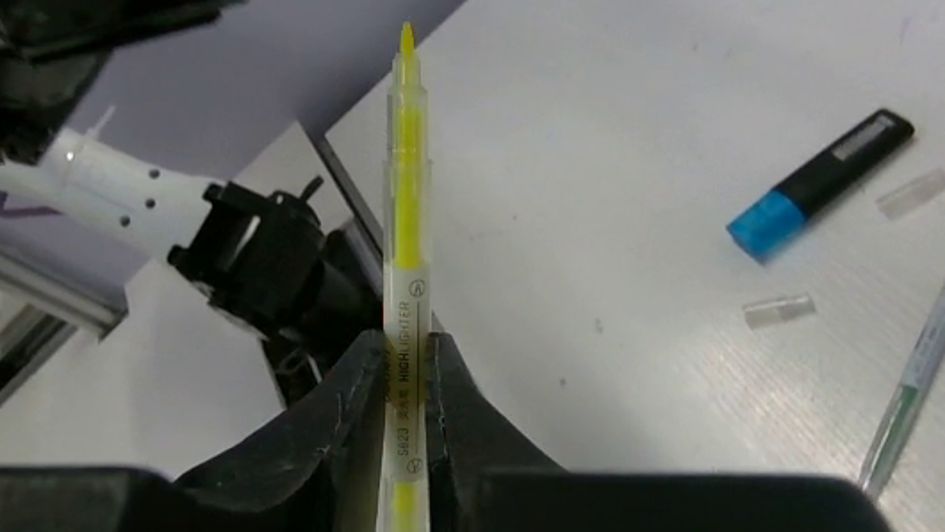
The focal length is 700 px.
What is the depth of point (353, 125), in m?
0.69
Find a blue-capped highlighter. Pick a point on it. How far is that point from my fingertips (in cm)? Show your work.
Where the fingertips would meet: pixel (405, 351), depth ≈ 14.9 cm
Blue-capped highlighter: pixel (776, 220), depth ≈ 37.7 cm
Forward = object depth - fingertip depth = 37.7 - 14.9 = 22.8 cm
Right of the fingertips ≈ 19.2 cm
Down from the fingertips ≈ -4.1 cm
Straight-line distance = √(forward² + right² + down²) = √(22.8² + 19.2² + (-4.1)²) = 30.1 cm
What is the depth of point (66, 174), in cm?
43.9
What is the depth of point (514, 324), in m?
0.46
